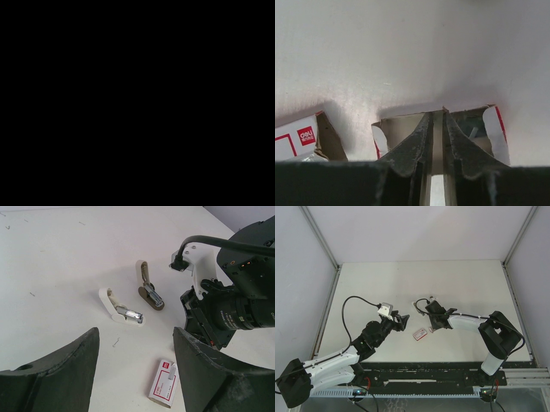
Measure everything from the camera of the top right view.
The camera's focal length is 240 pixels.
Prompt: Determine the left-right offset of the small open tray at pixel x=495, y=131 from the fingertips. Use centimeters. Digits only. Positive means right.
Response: +3.7

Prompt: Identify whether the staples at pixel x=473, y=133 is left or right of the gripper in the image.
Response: right

